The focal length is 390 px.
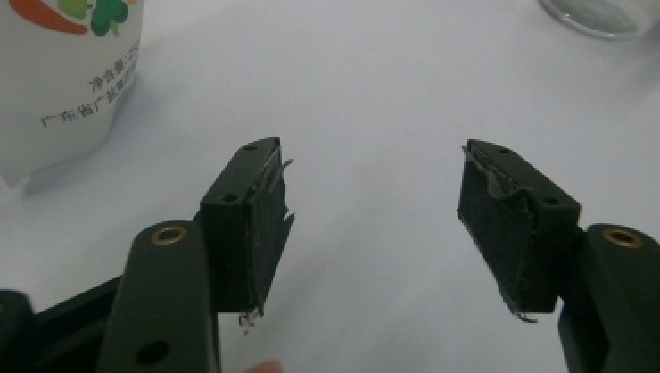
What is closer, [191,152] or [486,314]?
[486,314]

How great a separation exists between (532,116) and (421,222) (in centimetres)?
9.2

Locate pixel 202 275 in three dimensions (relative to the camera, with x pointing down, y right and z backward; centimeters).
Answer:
(1.5, -2.1, -6.5)

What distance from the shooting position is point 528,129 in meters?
0.19

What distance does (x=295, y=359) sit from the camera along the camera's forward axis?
12.8 cm

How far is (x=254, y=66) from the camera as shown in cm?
19.6

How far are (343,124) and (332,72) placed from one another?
3.5 cm

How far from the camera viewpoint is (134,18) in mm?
150

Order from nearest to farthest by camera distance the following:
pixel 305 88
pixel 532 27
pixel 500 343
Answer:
pixel 500 343 < pixel 305 88 < pixel 532 27

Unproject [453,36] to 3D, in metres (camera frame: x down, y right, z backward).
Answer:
(-0.089, 0.074, -0.224)

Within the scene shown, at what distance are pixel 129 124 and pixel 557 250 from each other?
0.17m

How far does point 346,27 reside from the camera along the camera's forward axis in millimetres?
219

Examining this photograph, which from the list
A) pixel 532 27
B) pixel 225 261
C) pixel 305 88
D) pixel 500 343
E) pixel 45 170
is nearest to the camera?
pixel 225 261

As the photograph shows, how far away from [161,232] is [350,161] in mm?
105

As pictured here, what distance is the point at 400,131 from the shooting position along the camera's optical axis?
0.598 ft

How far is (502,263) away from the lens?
87 millimetres

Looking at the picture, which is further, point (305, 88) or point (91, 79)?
point (305, 88)

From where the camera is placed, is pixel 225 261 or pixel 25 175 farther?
pixel 25 175

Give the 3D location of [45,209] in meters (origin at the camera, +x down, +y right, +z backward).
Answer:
(0.009, -0.106, -0.149)

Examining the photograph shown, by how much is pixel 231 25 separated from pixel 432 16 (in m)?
0.12

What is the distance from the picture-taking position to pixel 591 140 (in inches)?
7.50

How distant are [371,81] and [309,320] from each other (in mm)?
122

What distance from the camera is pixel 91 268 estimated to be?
0.454 feet
